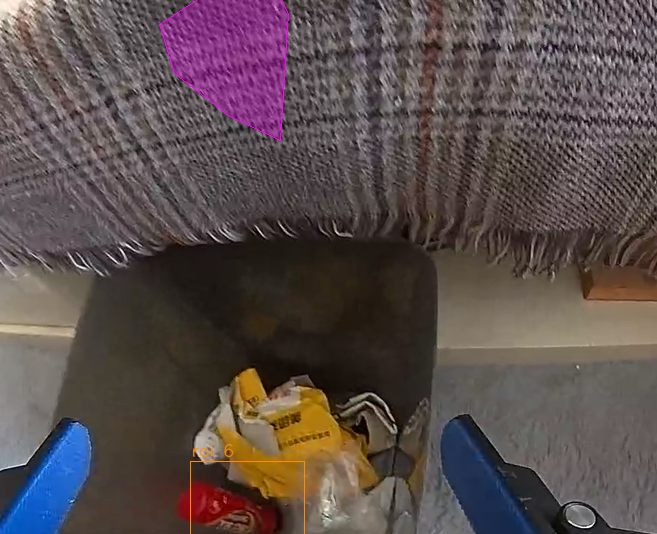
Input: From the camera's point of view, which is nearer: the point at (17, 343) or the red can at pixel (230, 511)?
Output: red can at pixel (230, 511)
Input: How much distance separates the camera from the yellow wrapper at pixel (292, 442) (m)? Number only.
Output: 0.301
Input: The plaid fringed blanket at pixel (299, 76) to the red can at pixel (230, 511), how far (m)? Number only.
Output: 0.317
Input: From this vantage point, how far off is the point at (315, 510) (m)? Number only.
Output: 0.274
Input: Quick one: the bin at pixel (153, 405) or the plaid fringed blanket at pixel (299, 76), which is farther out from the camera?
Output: bin
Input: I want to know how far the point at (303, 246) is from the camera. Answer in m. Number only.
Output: 0.235
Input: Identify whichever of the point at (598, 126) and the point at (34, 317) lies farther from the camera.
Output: point at (34, 317)
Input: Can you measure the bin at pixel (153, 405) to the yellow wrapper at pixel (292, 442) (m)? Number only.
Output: 0.101
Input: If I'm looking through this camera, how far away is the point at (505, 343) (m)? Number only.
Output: 0.367
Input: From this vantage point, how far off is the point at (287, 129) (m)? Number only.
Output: 0.147
